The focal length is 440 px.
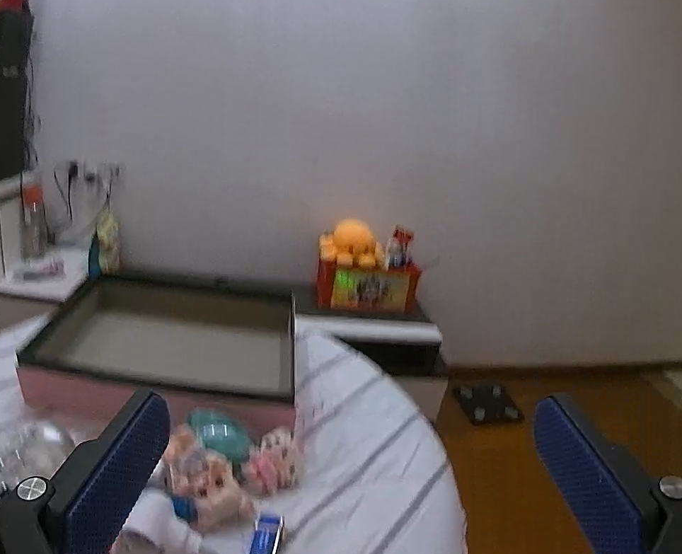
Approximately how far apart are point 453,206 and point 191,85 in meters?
1.045

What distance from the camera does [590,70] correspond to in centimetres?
147.5

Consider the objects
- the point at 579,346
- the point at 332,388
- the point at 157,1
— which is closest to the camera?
the point at 332,388

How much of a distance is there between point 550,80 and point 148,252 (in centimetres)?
168.7

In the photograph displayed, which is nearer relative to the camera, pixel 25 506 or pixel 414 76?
pixel 25 506

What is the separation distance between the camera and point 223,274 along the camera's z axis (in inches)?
61.29

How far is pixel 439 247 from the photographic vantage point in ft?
5.423

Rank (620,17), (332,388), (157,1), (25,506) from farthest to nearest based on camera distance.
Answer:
(620,17)
(157,1)
(332,388)
(25,506)

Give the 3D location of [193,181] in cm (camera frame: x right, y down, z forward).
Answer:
(-51.0, -32.8, 142.3)

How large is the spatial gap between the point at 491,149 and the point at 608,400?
1.369 metres

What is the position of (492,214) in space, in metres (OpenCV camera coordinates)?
(0.598, -0.248, 1.637)

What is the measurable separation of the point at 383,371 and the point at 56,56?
5.218ft

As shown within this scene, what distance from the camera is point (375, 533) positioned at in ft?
0.972

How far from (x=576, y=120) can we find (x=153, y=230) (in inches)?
68.01

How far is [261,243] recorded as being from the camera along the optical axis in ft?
5.054

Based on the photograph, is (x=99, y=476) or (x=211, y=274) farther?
(x=211, y=274)

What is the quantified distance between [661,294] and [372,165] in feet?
5.900

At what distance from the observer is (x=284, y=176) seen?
4.816 feet

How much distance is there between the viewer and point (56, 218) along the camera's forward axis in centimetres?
136.4

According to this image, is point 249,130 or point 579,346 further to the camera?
point 579,346

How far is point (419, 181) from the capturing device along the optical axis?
5.081ft

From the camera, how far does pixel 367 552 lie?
0.278 metres

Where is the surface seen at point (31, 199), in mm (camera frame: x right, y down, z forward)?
(-1073, -266, 1216)
